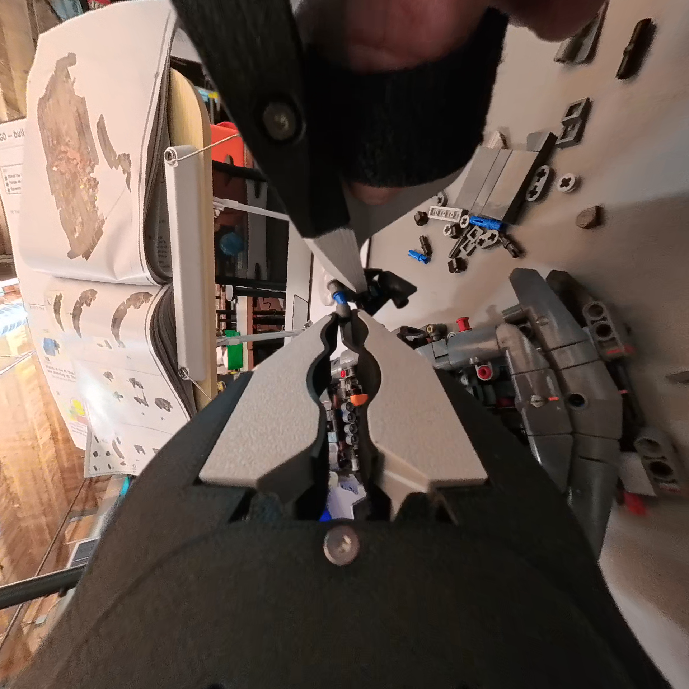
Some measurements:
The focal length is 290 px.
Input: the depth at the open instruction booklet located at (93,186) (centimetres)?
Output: The distance between the lens and the open instruction booklet located at (93,186) is 27.1 cm.
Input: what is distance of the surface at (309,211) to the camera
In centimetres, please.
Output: Relative to the camera, the surface at (309,211) sits at a depth of 7.7 cm.
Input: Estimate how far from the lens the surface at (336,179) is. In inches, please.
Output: The depth of the surface at (336,179) is 2.9 in.
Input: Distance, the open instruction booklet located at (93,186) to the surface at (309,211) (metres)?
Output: The distance separating the open instruction booklet located at (93,186) and the surface at (309,211) is roughly 0.318 m.
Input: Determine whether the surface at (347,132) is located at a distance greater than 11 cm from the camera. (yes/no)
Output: no
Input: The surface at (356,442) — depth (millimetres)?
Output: The surface at (356,442) is at a depth of 213 mm.
